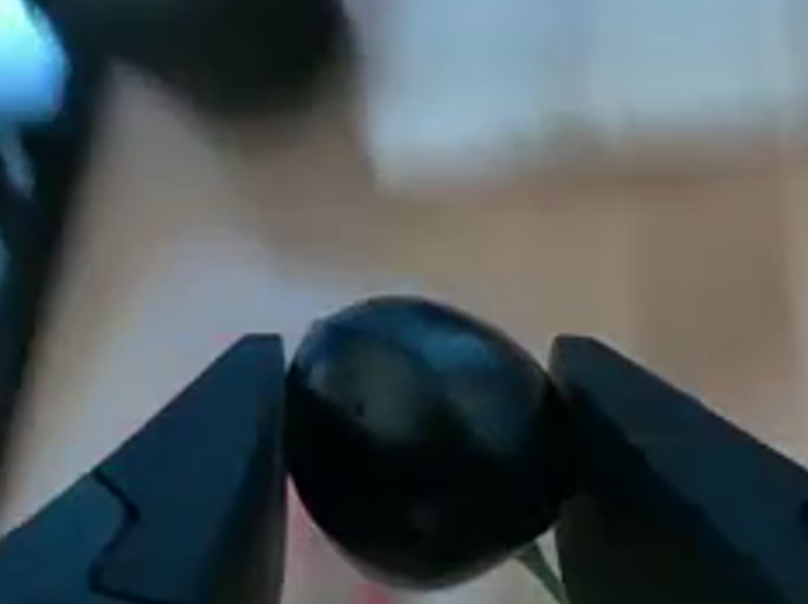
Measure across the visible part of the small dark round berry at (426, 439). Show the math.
Real size ~ 2.5 cm
Edge pixels: (426, 300), (426, 588)
Apparent size = 588 - 300 = 288 px
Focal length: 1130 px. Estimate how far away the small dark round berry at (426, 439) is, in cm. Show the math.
Depth = focal length * real size / apparent size = 1130 * 2.5 / 288 = 9.8 cm
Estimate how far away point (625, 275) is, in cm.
35.9
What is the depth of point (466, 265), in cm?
38.8
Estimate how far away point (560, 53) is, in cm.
36.6
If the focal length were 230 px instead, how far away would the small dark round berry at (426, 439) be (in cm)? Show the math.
Depth = focal length * real size / apparent size = 230 * 2.5 / 288 = 2.0 cm
